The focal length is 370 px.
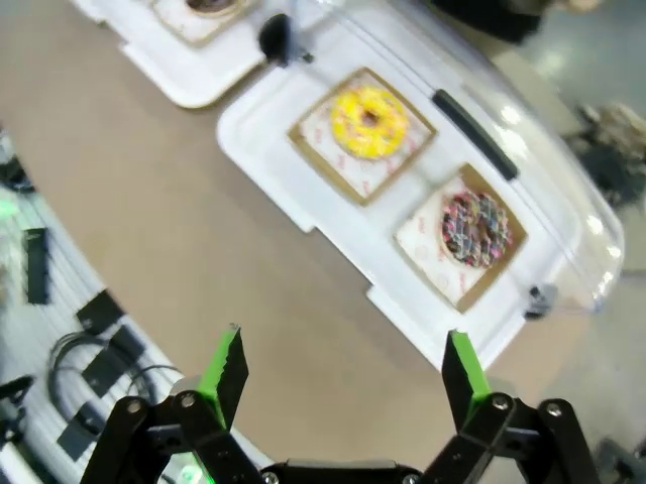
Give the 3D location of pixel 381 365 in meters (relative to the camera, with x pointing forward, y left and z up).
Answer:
(0.442, -0.073, -0.146)

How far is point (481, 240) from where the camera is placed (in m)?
0.417

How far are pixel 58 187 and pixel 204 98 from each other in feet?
0.849

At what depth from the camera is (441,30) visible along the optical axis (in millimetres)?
296

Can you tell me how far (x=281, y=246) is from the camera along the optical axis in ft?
1.457

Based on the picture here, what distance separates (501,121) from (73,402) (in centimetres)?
80.5

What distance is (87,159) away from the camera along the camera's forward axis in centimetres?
43.6

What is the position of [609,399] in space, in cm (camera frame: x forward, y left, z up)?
(126.3, -137.5, -72.2)

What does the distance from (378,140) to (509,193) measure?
20.0 centimetres

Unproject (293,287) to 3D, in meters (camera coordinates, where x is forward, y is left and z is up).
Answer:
(0.442, 0.037, -0.046)

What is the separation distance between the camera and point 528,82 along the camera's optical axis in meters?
1.452

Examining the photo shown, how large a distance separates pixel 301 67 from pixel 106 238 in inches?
13.67

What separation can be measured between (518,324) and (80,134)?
0.670m

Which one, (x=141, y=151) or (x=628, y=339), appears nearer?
(x=141, y=151)

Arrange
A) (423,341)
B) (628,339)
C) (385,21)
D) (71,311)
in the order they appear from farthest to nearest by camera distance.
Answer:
(628,339) > (71,311) > (423,341) > (385,21)

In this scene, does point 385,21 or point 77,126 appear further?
point 77,126

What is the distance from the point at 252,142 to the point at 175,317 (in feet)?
0.791

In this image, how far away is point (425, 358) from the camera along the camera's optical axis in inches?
17.51

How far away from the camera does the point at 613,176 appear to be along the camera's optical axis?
119.8cm

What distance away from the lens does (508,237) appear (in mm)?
423

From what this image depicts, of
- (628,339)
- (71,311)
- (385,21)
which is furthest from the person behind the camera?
(628,339)

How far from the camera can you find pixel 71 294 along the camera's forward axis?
56.5 cm

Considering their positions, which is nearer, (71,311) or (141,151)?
(141,151)
